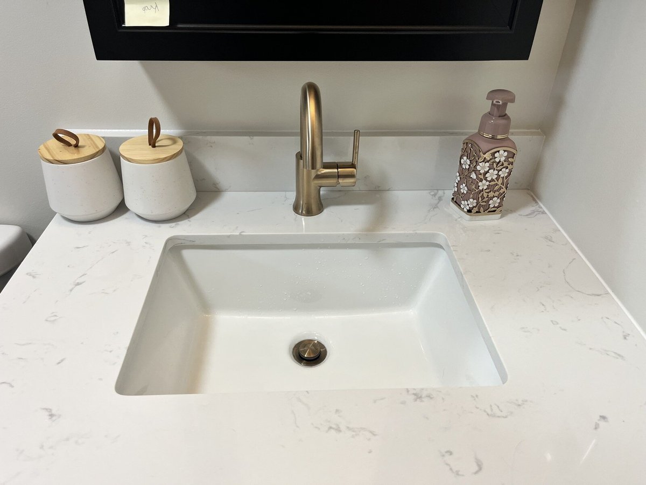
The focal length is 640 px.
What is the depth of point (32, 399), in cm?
71.6
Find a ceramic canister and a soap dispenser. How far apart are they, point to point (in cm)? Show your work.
Ceramic canister: at (156, 175), depth ≈ 90.5 cm
Soap dispenser: at (485, 163), depth ≈ 91.6 cm
Difference in the image plane ≈ 47.1 cm
Depth difference = 91.6 - 90.5 = 1.1 cm
Straight-line distance = √(difference in the image plane² + depth difference²) = √(47.1² + 1.1²) = 47.1 cm
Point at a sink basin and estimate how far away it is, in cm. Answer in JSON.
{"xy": [300, 301], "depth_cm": 99.6}
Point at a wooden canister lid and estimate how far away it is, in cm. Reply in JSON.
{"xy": [71, 149], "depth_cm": 90.8}
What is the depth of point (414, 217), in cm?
98.6
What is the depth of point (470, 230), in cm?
95.7
